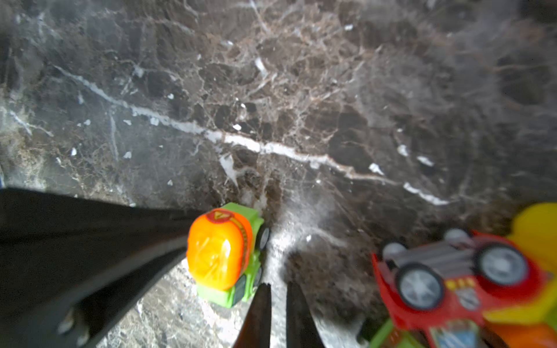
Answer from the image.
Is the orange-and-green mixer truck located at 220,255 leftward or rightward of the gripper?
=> To bring the tool in line with the orange-and-green mixer truck located at 220,255, nudge it left.
